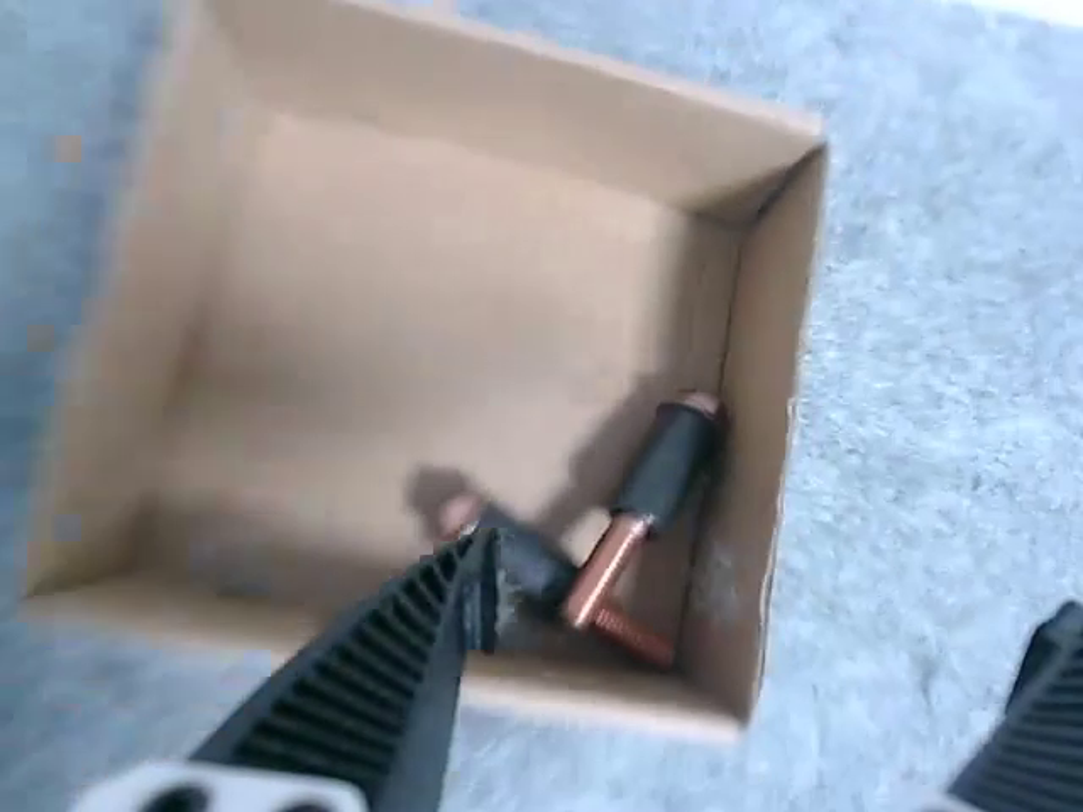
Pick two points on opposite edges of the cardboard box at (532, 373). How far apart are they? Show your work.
Real size ≈ 15.8 cm
Endpoints: (101, 288), (790, 424)
Size in the image = √((790 - 101)² + (424 - 288)²) = 702 px
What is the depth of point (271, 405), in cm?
20.9
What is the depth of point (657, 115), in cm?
19.2
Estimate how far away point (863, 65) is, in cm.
25.3
